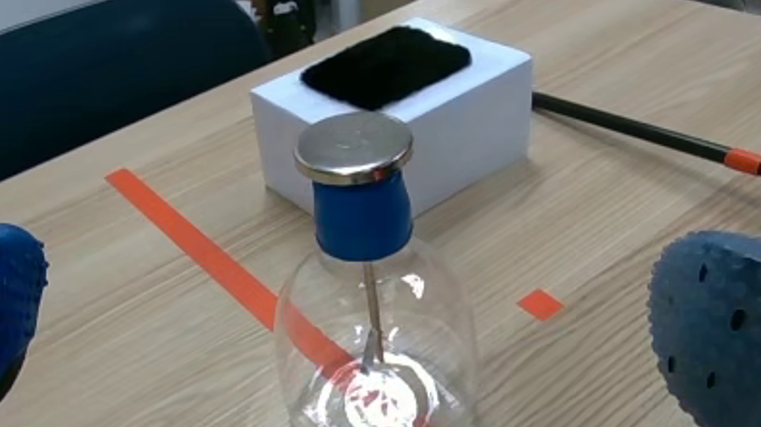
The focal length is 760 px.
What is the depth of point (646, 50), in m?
0.65
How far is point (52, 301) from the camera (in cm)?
49.0
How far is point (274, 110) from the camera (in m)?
0.49
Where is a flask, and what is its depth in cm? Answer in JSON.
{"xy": [376, 349], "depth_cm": 31.4}
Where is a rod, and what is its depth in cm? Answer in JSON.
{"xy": [736, 158], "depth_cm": 46.5}
